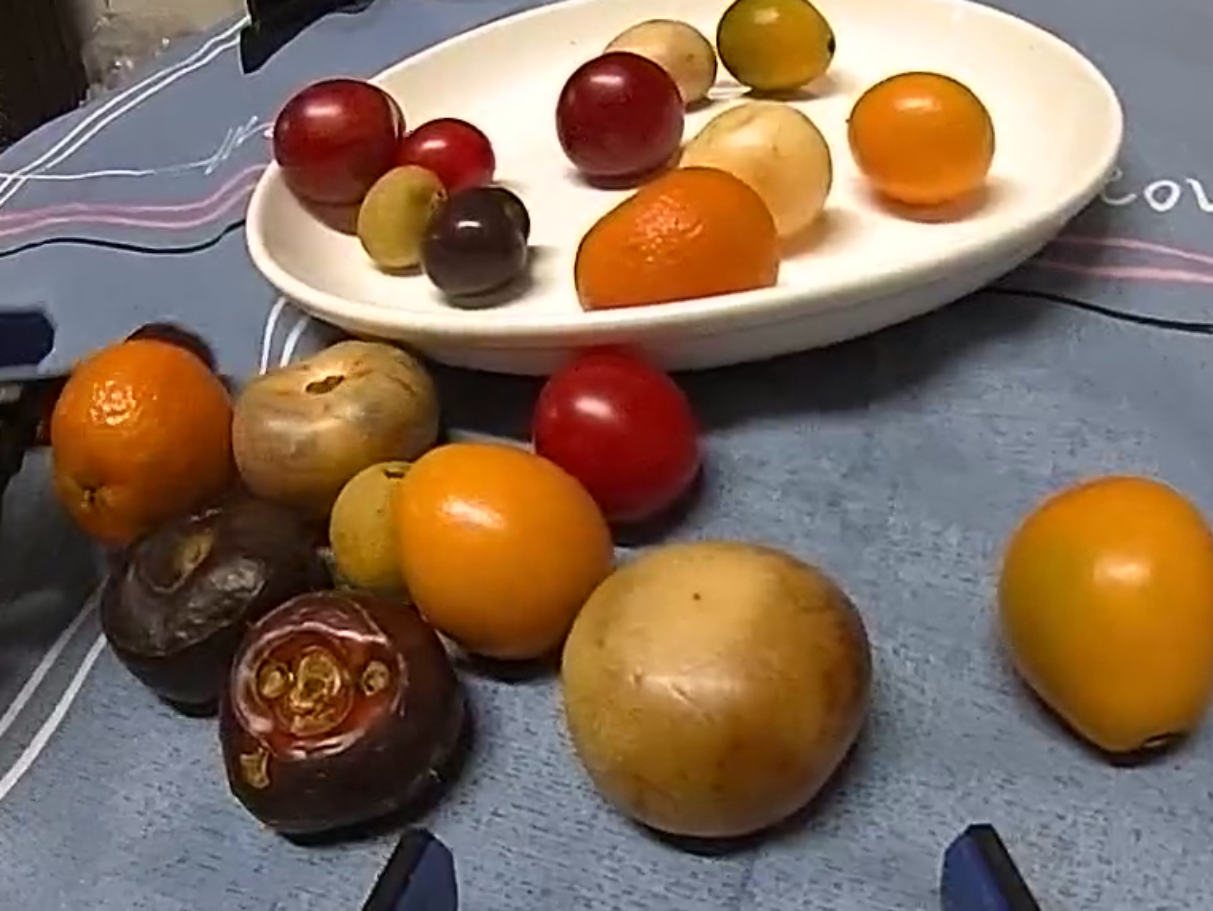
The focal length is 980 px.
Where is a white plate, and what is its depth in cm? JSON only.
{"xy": [1040, 144], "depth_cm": 25.2}
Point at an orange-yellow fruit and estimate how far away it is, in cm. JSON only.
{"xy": [1111, 583], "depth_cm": 13.1}
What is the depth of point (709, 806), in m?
0.130
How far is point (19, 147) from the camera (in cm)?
43.2
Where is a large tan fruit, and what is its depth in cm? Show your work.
Pixel: (713, 676)
Edge pixels: (562, 690), (868, 690)
Span in pixels = 868 - 562 = 306 px
Physical span: about 4.3 cm
Depth = focal length * physical span / span in pixels = 980 * 4.3 / 306 = 13.8 cm
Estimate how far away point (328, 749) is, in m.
0.137
